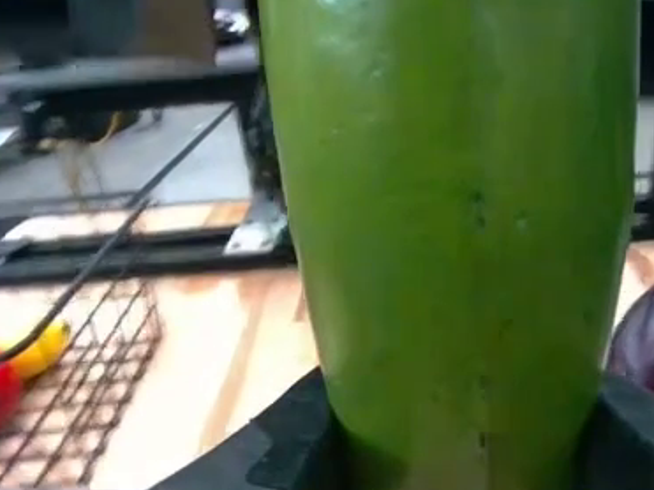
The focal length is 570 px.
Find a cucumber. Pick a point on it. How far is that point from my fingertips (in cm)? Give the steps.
Where the fingertips would meet: pixel (458, 374), depth ~ 11.0 cm
Cucumber: pixel (448, 57), depth ~ 5.7 cm
Forward = object depth - fingertip depth = 5.7 - 11.0 = -5.3 cm
Right of the fingertips ~ -0.6 cm
Down from the fingertips ~ -4.1 cm
Straight-line distance = sqrt(forward**2 + right**2 + down**2) = sqrt((-5.3)**2 + (-0.6)**2 + (-4.1)**2) = 6.7 cm
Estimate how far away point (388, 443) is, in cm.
7.8
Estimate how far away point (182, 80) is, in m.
0.842
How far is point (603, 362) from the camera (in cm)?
8.2
